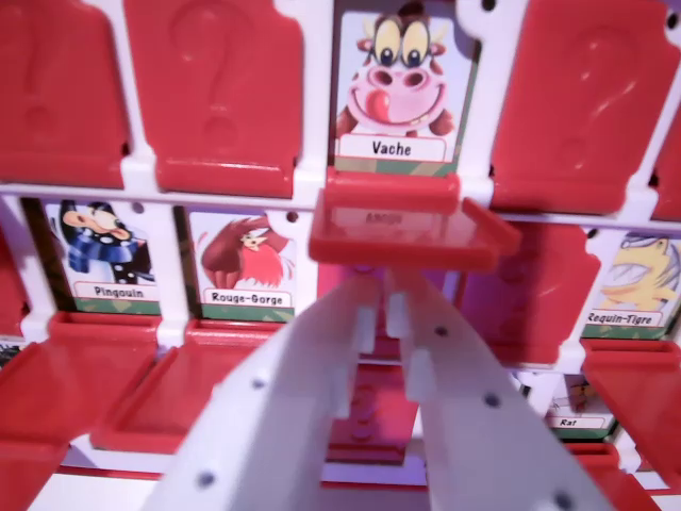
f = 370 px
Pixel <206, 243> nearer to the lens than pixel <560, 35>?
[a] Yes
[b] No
[b] No
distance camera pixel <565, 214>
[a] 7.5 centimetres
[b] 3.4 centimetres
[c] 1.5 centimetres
[a] 7.5 centimetres
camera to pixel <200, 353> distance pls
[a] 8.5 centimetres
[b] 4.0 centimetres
[a] 8.5 centimetres
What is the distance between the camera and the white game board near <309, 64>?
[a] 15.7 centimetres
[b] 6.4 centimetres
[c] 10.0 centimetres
[b] 6.4 centimetres
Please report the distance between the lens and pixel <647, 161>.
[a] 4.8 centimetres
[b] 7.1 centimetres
[b] 7.1 centimetres
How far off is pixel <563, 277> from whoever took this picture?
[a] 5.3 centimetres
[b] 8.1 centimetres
[b] 8.1 centimetres
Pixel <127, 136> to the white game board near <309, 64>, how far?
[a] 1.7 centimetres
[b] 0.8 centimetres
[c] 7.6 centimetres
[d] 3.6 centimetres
[d] 3.6 centimetres
